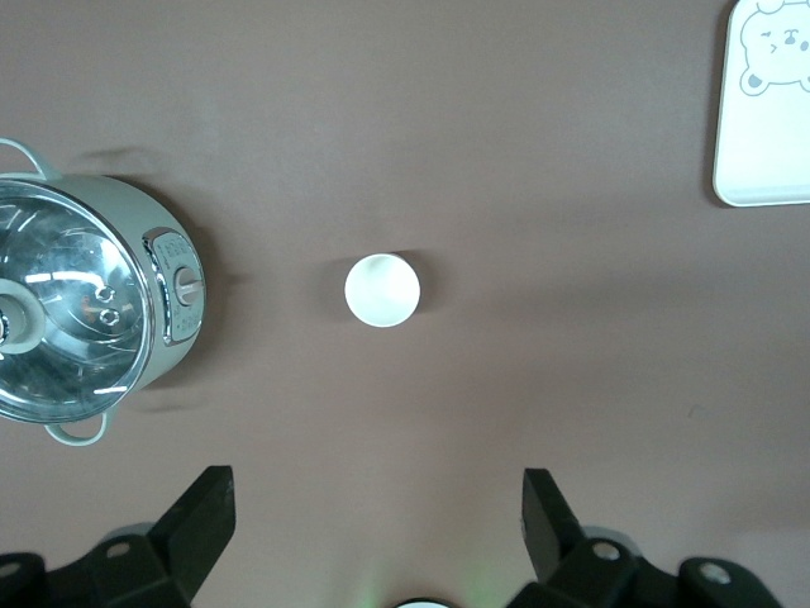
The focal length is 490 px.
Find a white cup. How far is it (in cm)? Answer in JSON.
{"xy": [381, 284], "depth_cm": 53.1}
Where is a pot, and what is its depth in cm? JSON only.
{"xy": [103, 284], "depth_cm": 53.8}
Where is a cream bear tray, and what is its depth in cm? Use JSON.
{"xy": [763, 132], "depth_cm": 53.4}
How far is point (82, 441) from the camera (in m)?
0.519
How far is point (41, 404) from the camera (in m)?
0.500
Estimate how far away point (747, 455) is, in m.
0.633
